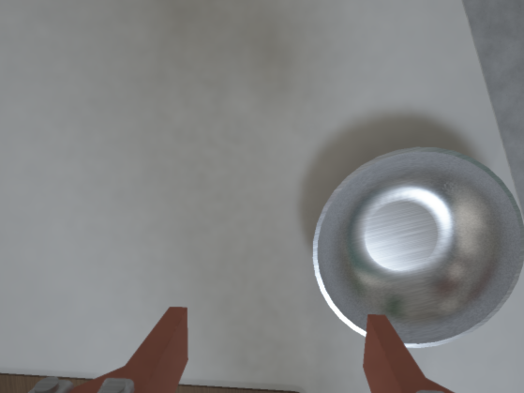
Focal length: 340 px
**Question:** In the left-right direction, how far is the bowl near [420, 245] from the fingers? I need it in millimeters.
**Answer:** right by 109

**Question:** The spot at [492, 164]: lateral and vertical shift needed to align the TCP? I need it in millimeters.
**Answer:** right by 161, up by 42

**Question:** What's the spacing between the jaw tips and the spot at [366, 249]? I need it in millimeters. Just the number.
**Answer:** 166

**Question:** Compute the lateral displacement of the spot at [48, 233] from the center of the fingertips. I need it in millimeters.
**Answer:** left by 192

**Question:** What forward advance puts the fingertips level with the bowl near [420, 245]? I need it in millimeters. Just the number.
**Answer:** 148

